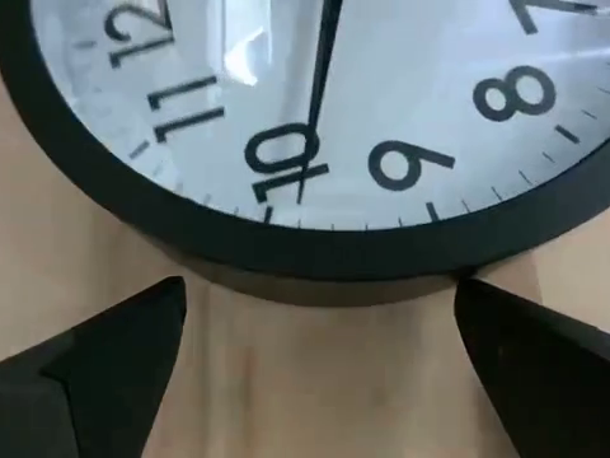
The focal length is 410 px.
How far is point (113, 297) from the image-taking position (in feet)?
0.413

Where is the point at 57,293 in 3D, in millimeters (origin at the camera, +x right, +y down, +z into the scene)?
(-78, 20, 127)

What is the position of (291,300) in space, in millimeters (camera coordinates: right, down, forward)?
(-4, 20, 115)

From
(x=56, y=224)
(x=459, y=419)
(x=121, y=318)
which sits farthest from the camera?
(x=56, y=224)

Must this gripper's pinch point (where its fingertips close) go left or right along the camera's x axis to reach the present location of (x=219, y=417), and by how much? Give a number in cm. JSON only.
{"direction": "left", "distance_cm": 3.2}

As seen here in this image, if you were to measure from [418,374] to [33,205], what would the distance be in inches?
5.26

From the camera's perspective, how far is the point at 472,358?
0.100 meters

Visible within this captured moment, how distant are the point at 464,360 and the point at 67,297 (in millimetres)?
121

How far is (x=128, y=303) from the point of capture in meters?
0.085

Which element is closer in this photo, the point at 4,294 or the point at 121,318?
the point at 121,318

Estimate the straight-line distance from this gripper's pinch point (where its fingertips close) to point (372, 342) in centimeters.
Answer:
2.1

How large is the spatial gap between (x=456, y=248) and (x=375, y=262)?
0.016 m

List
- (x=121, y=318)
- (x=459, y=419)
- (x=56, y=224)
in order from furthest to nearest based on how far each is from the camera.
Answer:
(x=56, y=224)
(x=459, y=419)
(x=121, y=318)

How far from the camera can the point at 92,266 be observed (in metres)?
0.129

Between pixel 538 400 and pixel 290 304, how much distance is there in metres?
0.067

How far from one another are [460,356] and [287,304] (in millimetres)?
51

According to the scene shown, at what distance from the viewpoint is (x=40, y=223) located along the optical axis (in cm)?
13.4

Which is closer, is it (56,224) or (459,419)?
(459,419)

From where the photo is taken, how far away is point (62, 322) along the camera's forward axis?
0.408 feet

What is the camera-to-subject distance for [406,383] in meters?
0.116

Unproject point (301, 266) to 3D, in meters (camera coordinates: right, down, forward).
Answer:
(-0.001, 0.007, 0.081)

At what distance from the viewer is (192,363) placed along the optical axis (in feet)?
0.393

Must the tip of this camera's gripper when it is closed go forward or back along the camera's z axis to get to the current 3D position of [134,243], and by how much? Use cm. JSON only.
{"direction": "forward", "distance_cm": 2.1}

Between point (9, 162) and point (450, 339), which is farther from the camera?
point (9, 162)

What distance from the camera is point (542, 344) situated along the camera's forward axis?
7.8cm

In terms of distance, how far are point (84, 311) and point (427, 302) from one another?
0.104 meters

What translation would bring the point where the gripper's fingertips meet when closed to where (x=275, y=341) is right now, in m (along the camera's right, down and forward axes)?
(-0.016, 0.014, 0.012)
